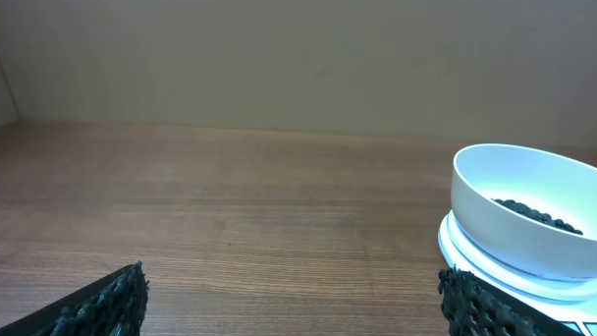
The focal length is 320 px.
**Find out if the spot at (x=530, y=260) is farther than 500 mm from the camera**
No.

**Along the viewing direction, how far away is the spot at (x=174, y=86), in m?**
0.582

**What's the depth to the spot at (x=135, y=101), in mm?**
594

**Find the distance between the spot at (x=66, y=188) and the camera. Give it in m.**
0.416

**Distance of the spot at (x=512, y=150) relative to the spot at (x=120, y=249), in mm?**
442

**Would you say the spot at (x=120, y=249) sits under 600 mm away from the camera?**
Yes.

